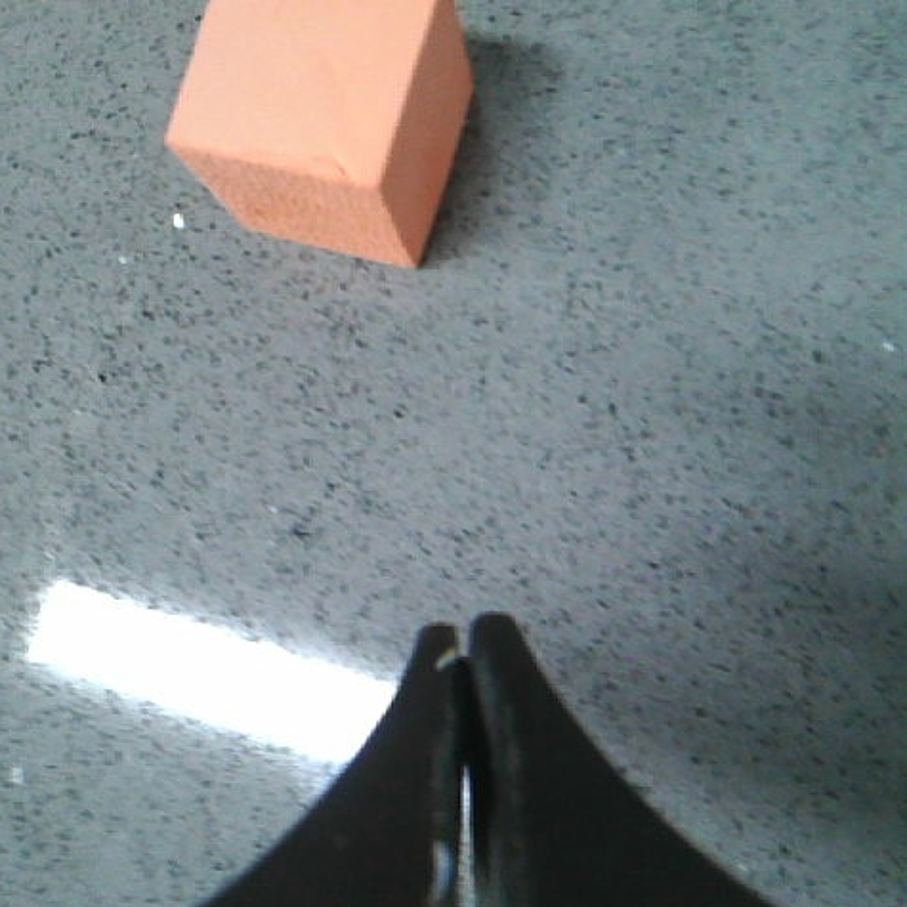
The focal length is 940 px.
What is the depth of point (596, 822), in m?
0.07
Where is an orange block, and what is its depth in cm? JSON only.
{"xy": [319, 115], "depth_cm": 23.7}
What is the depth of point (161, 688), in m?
0.28
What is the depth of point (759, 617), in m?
0.26
